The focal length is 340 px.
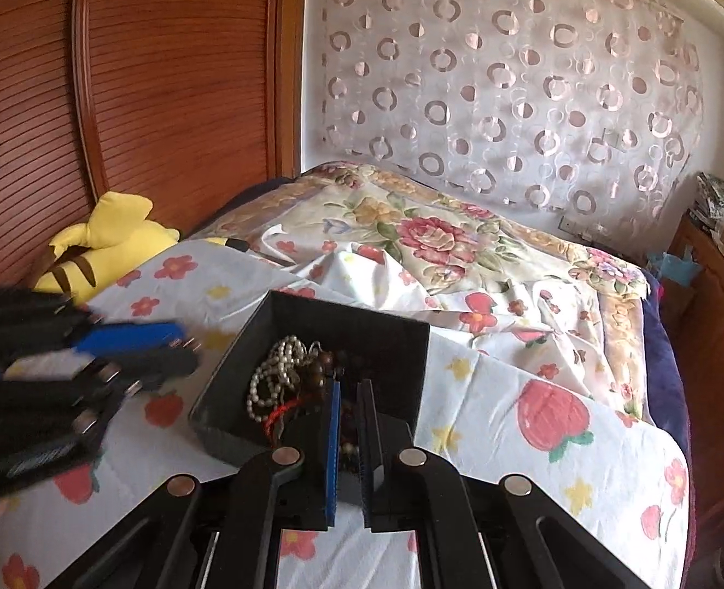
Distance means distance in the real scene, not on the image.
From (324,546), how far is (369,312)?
166 millimetres

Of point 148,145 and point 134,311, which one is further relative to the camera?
point 148,145

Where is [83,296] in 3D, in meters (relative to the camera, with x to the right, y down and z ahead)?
(-0.514, -0.002, 0.468)

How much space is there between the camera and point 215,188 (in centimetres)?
101.1

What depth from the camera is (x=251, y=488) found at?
6.5cm

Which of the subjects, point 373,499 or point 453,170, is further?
point 453,170

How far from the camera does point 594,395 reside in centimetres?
52.6

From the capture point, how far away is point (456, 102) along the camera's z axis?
1.611 metres

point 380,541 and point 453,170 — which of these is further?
point 453,170

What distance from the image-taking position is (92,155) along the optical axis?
0.559 m

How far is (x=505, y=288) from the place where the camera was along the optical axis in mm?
843

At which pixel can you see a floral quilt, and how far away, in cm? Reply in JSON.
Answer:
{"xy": [432, 233], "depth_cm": 103.5}

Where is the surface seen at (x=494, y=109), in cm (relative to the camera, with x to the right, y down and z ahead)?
(72.7, -101.3, 154.0)

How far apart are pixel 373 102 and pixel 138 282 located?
1.894 meters

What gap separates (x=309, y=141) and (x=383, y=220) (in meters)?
1.428

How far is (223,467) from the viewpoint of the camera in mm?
197

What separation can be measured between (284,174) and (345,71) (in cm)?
99.2

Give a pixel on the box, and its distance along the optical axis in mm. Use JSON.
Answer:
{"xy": [350, 321], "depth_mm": 255}

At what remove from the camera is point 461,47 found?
140.8 centimetres

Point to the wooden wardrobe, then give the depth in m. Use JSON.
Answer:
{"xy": [158, 74], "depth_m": 0.629}

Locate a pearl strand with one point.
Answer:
[268,381]
